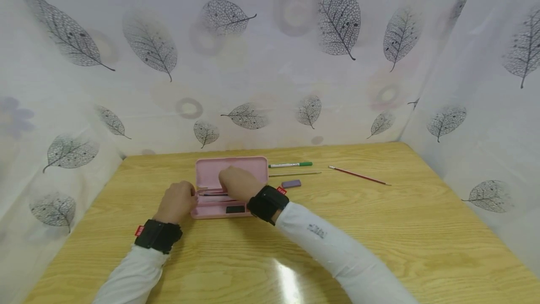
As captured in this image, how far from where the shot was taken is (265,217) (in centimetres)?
37.5

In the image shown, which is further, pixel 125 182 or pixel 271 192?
pixel 125 182

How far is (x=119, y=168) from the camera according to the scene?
0.626 metres

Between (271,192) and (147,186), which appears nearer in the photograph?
(271,192)

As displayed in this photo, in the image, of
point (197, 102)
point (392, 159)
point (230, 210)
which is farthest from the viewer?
point (392, 159)

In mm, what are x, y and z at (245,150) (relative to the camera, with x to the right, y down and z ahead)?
(-88, -5, 697)

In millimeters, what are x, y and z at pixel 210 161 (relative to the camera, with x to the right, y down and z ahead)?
(-168, 30, 558)

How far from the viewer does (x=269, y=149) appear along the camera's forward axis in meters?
0.699

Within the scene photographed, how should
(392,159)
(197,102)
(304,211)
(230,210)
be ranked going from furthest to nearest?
(392,159) > (197,102) > (230,210) > (304,211)

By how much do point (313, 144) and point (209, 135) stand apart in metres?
0.357

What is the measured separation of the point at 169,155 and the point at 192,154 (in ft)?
0.246

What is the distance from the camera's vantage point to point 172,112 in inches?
22.67

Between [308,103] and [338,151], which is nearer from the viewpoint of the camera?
[308,103]

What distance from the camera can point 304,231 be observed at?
1.151 ft

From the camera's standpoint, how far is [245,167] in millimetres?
560

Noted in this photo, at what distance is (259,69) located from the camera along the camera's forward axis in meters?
0.499

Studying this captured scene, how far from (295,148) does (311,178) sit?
154 millimetres

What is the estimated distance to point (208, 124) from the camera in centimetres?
62.0

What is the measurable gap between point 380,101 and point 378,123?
0.294ft

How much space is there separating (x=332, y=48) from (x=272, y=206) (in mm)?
426

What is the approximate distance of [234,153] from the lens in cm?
67.9

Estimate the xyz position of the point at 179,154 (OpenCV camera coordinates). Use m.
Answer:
(-0.312, 0.011, 0.680)

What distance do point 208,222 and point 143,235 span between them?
0.149 meters
